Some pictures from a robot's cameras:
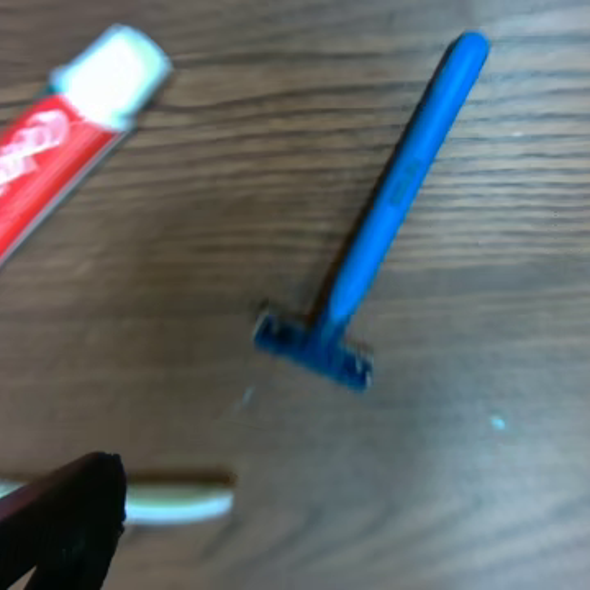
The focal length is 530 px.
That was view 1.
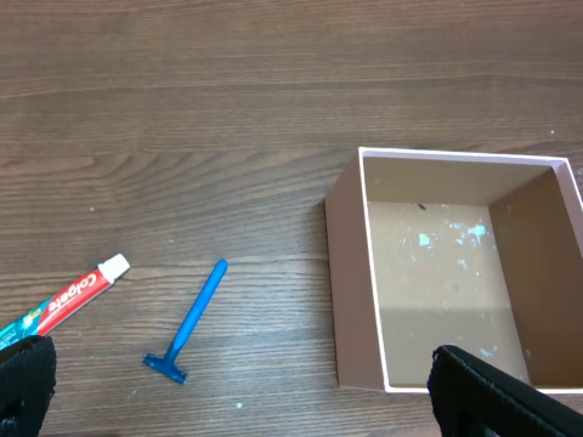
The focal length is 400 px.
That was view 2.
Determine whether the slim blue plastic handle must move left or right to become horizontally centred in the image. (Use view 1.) Left.
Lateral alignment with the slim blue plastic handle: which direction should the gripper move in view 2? Left.
